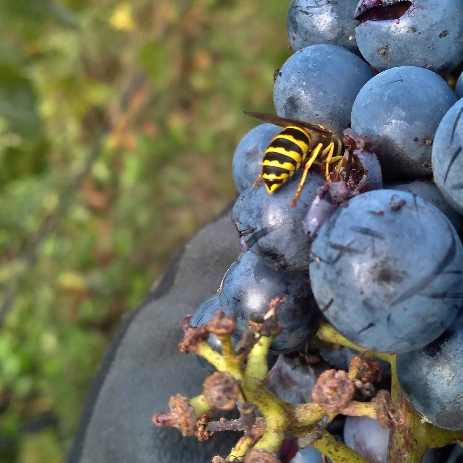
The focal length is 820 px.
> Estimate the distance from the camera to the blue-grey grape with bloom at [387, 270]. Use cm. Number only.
8.2
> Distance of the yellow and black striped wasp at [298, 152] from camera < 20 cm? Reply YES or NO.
YES
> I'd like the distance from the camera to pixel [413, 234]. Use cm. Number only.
8.4
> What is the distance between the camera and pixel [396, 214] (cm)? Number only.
8.4
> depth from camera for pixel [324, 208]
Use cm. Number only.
9.0
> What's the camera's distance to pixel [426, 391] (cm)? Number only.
9.2
